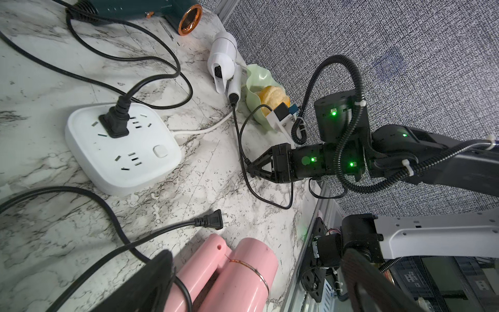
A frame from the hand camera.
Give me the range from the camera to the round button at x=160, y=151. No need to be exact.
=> In this image, the depth of the round button at x=160, y=151 is roughly 0.22 meters.
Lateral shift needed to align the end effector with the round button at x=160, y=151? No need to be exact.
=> The sideways correction needed to align the end effector with the round button at x=160, y=151 is 0.12 meters to the left.
